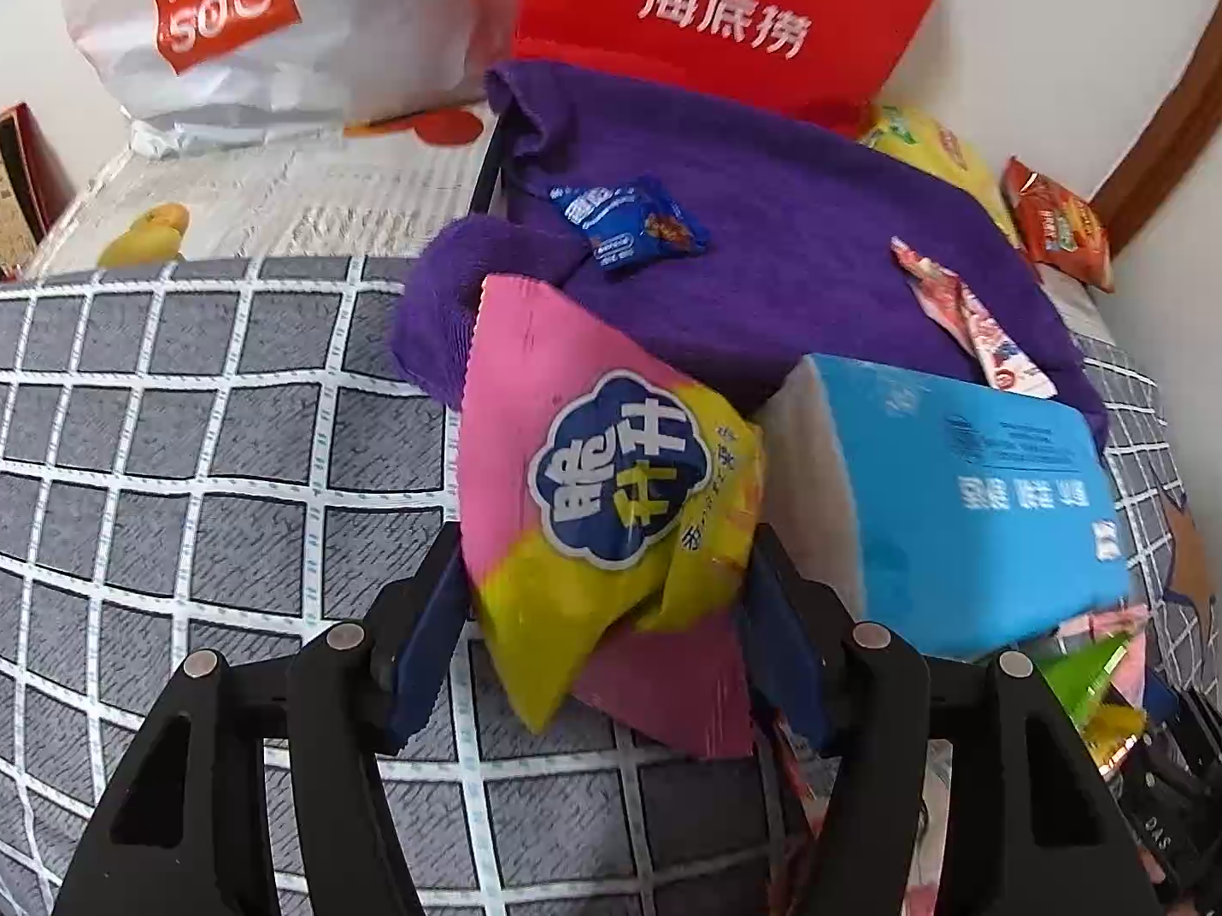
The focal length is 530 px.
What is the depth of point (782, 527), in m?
0.135
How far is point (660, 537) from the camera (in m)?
0.092
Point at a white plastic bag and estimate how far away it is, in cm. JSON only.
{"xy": [334, 26], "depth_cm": 18.1}
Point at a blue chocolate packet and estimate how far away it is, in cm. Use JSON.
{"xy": [633, 223], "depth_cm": 20.0}
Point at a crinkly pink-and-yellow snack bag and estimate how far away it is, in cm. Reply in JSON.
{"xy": [609, 478], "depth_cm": 9.1}
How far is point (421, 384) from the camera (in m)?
0.160
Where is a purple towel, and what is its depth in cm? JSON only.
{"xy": [799, 208], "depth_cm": 27.1}
